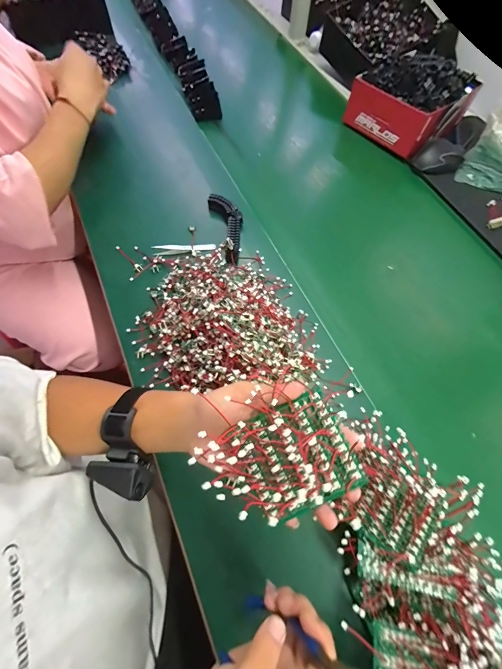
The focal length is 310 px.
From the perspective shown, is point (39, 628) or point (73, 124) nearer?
point (39, 628)

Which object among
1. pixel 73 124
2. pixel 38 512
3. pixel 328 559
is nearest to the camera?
pixel 38 512

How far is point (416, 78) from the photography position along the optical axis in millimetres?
646

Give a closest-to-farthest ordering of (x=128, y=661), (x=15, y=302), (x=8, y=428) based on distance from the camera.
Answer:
(x=8, y=428)
(x=128, y=661)
(x=15, y=302)

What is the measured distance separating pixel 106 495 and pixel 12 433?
159mm

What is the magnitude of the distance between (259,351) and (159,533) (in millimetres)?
319

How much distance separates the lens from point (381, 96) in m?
0.657

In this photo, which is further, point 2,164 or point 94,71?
point 94,71

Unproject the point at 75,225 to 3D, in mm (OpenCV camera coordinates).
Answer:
(-364, -225, 635)

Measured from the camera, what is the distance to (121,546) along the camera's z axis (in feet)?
1.208

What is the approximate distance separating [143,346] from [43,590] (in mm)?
289

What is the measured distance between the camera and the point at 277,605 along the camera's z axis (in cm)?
26.9

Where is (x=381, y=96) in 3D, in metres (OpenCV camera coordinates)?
(0.280, -0.511, 0.658)

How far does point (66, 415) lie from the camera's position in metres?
0.321

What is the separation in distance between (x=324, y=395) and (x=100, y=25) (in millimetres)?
1270

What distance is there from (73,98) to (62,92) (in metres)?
0.025

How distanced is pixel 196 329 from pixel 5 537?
11.10 inches

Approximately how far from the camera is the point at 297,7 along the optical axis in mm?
892

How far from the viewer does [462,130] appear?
805mm

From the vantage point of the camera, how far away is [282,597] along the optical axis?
0.272m

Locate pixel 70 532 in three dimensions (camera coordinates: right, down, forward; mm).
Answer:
(-156, 172, 269)

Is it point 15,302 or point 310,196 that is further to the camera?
point 310,196

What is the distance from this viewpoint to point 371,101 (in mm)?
677
